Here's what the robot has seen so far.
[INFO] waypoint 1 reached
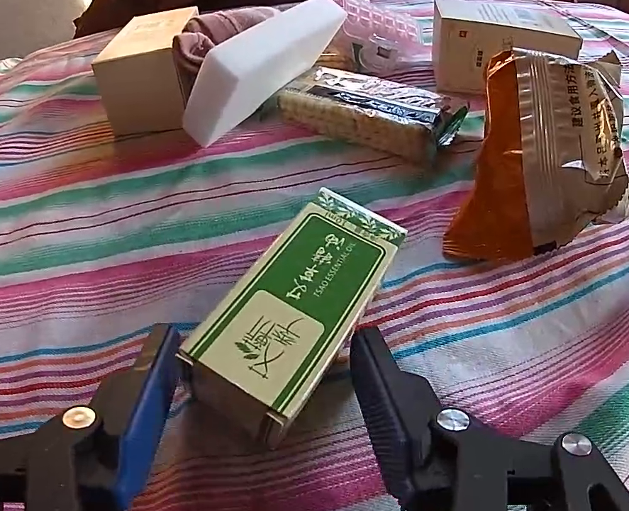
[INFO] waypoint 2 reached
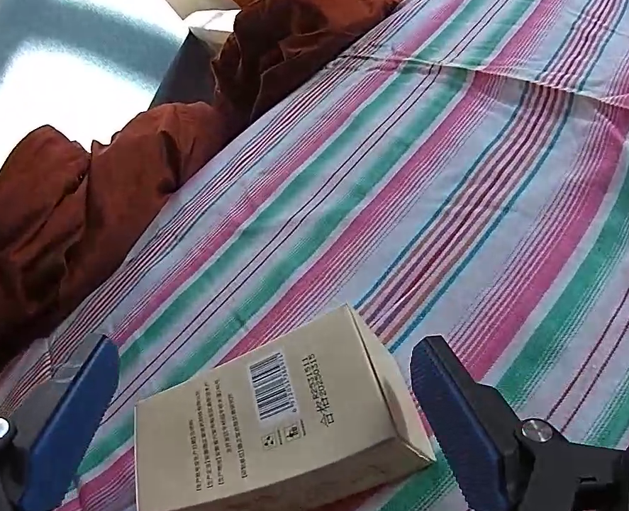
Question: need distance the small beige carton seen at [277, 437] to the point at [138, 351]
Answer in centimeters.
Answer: ~16.3 cm

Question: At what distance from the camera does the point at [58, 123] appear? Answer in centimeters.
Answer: ~70.1 cm

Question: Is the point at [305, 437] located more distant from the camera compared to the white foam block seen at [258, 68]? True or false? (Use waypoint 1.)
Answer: false

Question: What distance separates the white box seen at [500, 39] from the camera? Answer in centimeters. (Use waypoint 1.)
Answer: ~23.1 cm

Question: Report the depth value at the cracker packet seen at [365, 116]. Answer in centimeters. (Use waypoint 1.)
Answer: ~21.0 cm

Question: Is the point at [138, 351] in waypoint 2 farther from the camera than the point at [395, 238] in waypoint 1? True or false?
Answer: true

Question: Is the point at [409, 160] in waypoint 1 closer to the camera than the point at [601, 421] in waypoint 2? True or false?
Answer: false

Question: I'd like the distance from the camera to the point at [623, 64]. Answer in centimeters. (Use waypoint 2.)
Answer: ~19.5 cm

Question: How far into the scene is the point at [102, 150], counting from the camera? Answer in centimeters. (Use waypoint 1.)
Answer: ~23.0 cm

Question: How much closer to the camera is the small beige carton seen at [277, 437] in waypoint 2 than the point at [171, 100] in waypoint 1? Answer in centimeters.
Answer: 10.2 cm

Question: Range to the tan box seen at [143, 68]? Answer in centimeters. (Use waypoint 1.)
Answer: ~21.3 cm

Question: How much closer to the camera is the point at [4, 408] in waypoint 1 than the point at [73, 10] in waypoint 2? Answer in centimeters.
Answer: 52.8 cm

